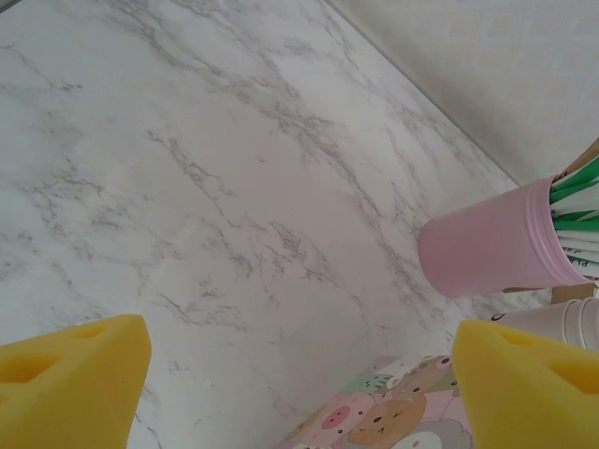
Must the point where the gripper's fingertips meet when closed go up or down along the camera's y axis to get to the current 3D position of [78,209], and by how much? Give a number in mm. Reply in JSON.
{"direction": "up", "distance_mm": 41}

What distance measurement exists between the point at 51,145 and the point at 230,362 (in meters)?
0.227

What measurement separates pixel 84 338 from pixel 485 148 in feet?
2.127

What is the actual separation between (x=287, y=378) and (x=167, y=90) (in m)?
0.292

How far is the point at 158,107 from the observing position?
338mm

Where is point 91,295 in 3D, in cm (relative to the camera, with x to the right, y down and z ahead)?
(-15.5, 5.4, 27.1)

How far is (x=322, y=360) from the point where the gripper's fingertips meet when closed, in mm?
275

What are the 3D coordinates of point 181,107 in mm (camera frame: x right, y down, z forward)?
(-112, -112, 350)

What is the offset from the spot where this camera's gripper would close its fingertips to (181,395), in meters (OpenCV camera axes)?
(-0.092, 0.104, 0.188)

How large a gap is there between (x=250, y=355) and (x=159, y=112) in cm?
23.6

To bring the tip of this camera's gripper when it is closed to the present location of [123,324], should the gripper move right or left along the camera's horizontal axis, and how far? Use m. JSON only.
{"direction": "left", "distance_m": 0.042}

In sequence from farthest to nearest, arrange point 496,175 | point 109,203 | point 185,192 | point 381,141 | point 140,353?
point 496,175 → point 381,141 → point 185,192 → point 109,203 → point 140,353

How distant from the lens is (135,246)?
0.972ft

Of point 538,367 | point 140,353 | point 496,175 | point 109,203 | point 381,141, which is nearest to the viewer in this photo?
point 538,367

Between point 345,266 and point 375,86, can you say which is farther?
point 375,86

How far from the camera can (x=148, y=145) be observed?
0.324 metres

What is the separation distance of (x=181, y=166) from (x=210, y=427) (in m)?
0.222

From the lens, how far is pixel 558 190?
0.333 meters

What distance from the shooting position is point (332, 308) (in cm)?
37.1

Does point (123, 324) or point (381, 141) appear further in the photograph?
point (381, 141)

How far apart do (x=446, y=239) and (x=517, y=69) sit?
274 mm

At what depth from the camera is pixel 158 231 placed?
308mm

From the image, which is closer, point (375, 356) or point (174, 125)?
point (174, 125)

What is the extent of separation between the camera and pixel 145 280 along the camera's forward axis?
0.960ft

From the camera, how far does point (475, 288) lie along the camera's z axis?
41.7 cm

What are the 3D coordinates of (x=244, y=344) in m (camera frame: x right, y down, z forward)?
(-0.046, 0.106, 0.318)

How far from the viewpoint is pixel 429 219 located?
18.93 inches
